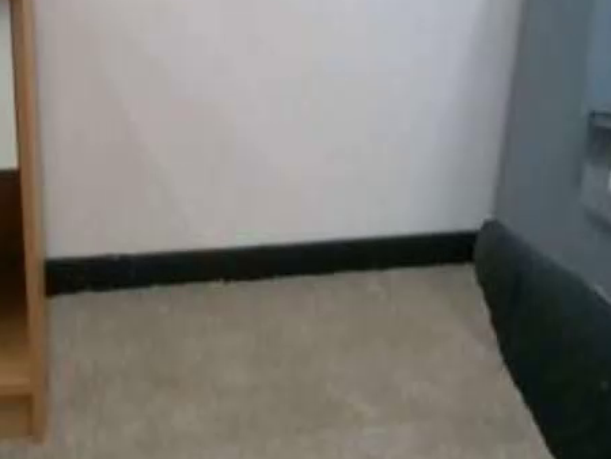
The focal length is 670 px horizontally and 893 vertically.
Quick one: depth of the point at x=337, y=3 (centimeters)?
I'd say 112.2 centimeters.

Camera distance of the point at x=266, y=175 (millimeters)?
I'd say 1156 millimeters.

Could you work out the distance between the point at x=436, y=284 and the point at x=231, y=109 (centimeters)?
The distance is about 44.1 centimeters.

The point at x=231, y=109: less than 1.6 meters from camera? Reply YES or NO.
YES.

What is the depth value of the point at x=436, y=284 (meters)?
1.254 meters.

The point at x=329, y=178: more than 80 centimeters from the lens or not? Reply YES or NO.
YES.

